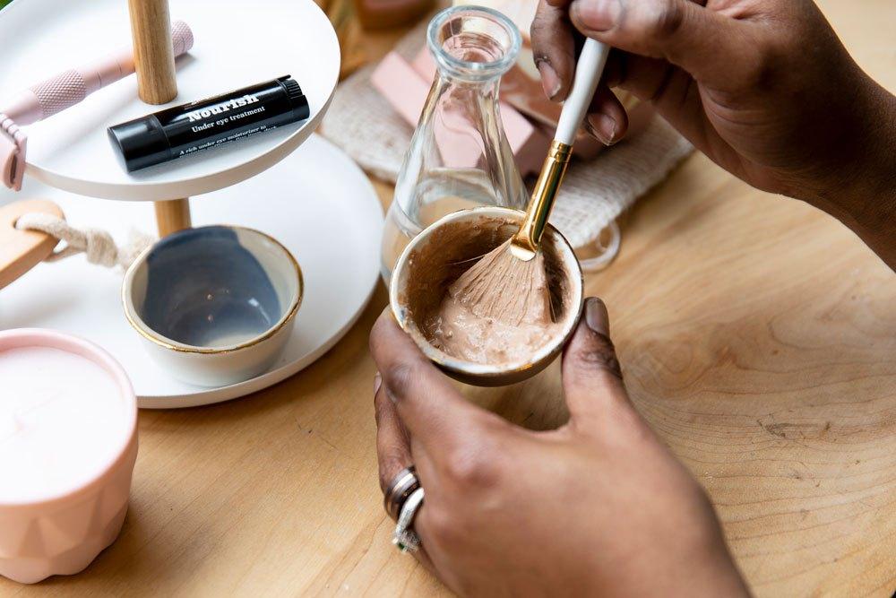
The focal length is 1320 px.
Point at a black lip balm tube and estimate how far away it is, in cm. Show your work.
Pixel: (209, 123)
Opposite edges: (116, 146), (304, 96)
Span in the image = sqrt((304 - 116)^2 + (146 - 96)^2) = 195 px
Physical span ≈ 7.5 cm
Distance = focal length * physical span / span in the image = 1320 * 7.5 / 195 = 50.8 cm
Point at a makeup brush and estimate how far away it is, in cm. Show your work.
Pixel: (523, 254)
Opposite edges: (496, 318), (601, 44)
Span in the image = sqrt((601 - 496)^2 + (318 - 44)^2) = 293 px
Physical span ≈ 11.1 cm
Distance = focal length * physical span / span in the image = 1320 * 11.1 / 293 = 50.0 cm
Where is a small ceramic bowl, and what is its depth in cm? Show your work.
Pixel: (444, 268)
Opposite edges: (396, 263), (577, 316)
Span in the image = sqrt((577 - 396)^2 + (316 - 263)^2) = 189 px
Physical span ≈ 7.3 cm
Distance = focal length * physical span / span in the image = 1320 * 7.3 / 189 = 51.0 cm
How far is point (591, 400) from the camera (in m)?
0.463
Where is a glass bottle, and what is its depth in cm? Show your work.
Pixel: (457, 130)
Opposite edges: (387, 283), (489, 9)
Span in the image = sqrt((489 - 387)^2 + (283 - 9)^2) = 292 px
Physical span ≈ 12.2 cm
Distance = focal length * physical span / span in the image = 1320 * 12.2 / 292 = 55.2 cm
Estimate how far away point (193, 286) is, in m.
0.578
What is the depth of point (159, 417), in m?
0.549
